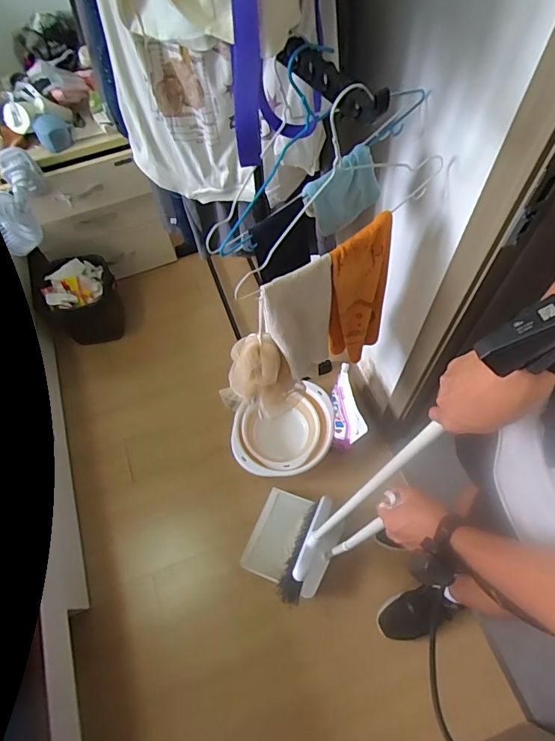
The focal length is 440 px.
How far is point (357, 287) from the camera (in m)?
0.846
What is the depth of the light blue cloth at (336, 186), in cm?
72.1
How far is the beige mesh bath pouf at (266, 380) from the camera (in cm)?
85.4
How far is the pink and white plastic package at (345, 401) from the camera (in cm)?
129.6
